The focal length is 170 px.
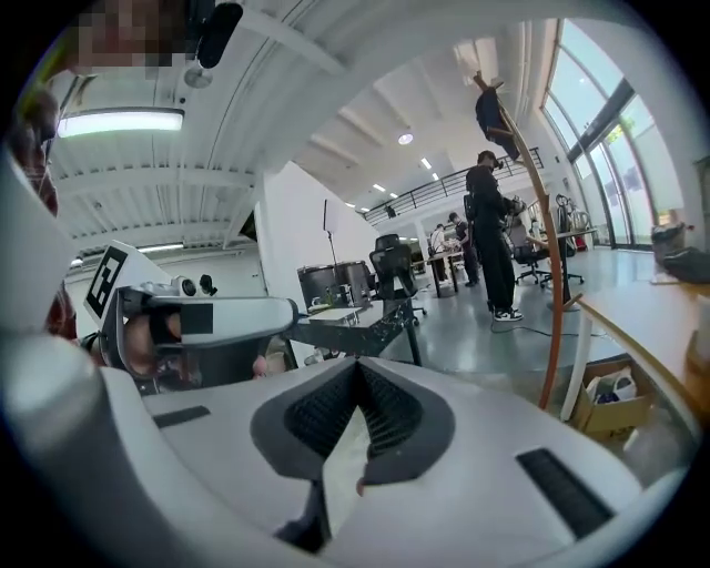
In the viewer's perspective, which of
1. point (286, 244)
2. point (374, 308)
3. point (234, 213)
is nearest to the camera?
point (374, 308)

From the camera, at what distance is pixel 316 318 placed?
1.12 metres

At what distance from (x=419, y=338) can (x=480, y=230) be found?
123.6 cm

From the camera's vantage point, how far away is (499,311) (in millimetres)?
1416

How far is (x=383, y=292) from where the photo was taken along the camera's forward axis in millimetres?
2106

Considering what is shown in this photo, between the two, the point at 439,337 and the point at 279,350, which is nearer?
the point at 439,337

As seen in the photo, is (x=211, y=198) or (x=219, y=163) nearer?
(x=219, y=163)

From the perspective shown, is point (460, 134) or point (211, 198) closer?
point (211, 198)

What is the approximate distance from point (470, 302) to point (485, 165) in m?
1.80

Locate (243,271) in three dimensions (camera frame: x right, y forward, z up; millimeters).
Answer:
(-3339, 4361, 211)

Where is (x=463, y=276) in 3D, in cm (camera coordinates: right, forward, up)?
(267.8, 386.8, 4.2)

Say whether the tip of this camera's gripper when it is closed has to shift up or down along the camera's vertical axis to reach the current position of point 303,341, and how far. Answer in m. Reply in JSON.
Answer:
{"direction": "down", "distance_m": 0.379}

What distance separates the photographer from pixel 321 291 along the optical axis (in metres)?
2.40

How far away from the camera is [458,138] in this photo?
13.466ft

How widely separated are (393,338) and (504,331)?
1174mm

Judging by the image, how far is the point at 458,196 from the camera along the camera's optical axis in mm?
4815

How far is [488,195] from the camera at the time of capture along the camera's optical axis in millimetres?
1206

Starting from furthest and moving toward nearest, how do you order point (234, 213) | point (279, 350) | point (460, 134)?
point (460, 134) → point (234, 213) → point (279, 350)

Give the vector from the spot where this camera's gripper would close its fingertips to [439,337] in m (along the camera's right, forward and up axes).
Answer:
(0.809, 1.391, -0.528)

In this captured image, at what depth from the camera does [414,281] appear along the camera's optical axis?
2079 mm

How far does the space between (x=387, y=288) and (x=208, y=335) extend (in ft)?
6.66

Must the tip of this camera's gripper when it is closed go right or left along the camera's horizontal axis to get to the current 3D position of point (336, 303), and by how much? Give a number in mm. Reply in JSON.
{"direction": "left", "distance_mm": 185}

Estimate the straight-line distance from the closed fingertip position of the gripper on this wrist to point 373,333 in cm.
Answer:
66.0

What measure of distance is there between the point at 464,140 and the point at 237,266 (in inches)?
320.78

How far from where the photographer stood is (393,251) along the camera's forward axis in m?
1.93

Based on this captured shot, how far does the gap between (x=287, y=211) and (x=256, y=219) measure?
0.95 metres

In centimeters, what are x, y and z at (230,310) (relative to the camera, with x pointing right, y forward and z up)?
(-8.4, 9.4, -2.1)
